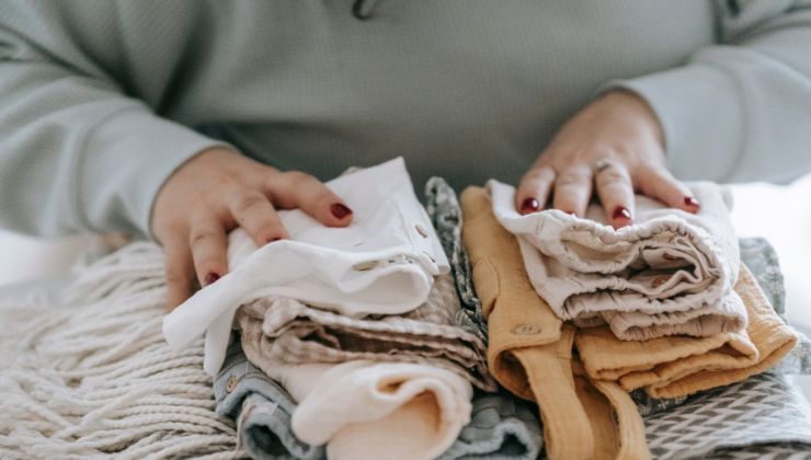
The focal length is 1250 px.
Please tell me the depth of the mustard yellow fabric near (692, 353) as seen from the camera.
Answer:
~71.6 centimeters.
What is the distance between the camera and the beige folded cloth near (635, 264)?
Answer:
~74.6 centimeters.
